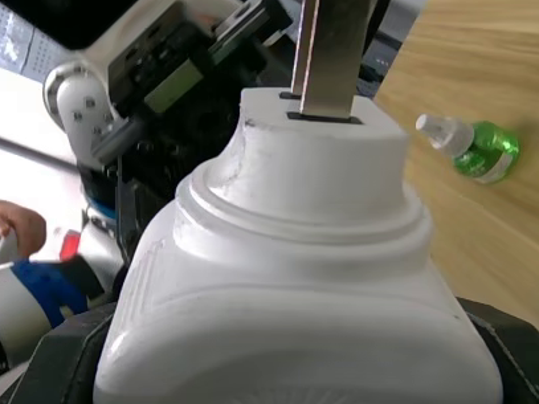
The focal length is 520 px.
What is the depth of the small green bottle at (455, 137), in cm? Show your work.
Physical size ≈ 8.1 cm
Endpoints: (418, 119), (511, 166)
Size in pixels = √((511 − 418)² + (166 − 119)²) = 104 px
Depth = focal length × physical size / size in pixels = 520 × 8.1 / 104 = 40.5 cm
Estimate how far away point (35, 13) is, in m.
0.15
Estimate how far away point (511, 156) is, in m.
0.40
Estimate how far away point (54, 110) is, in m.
0.28
